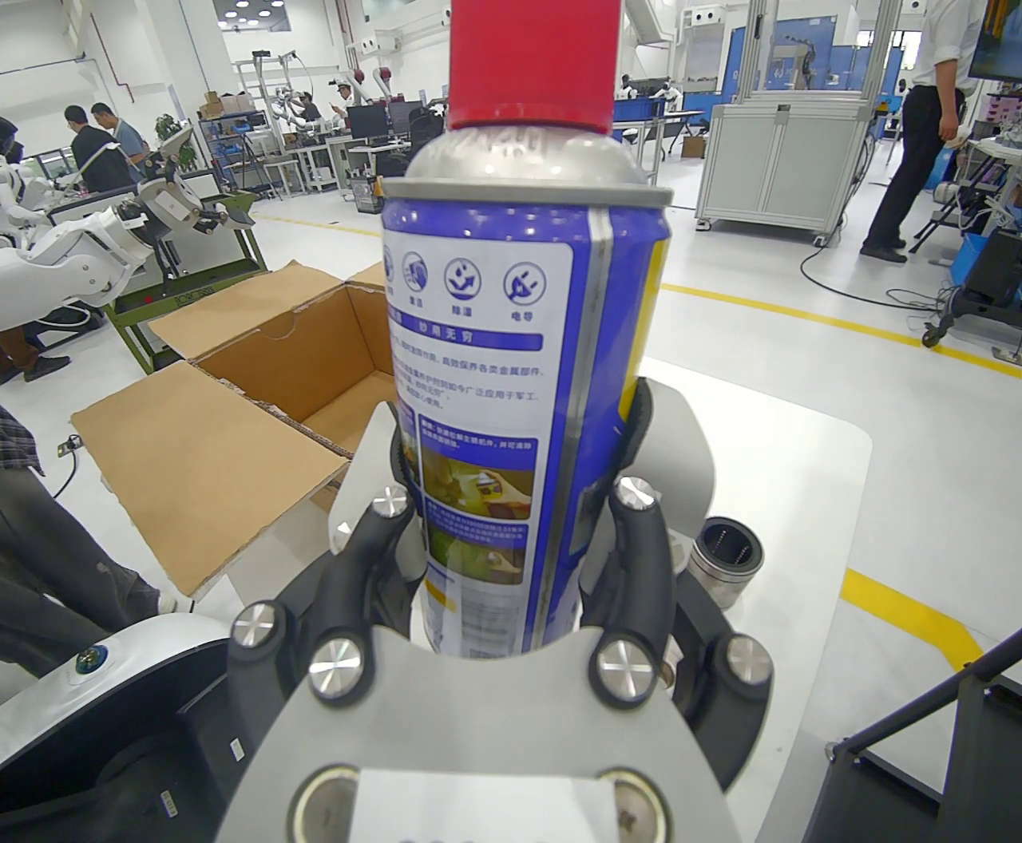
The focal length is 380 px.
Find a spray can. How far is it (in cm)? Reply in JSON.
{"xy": [527, 235], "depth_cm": 6.4}
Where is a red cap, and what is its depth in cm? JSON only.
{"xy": [533, 62], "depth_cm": 6.6}
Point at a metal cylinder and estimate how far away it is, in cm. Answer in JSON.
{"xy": [739, 560], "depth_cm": 29.5}
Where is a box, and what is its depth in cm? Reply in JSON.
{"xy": [207, 449], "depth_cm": 29.2}
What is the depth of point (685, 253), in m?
2.700
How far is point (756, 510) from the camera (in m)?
0.378
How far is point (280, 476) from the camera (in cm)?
26.4
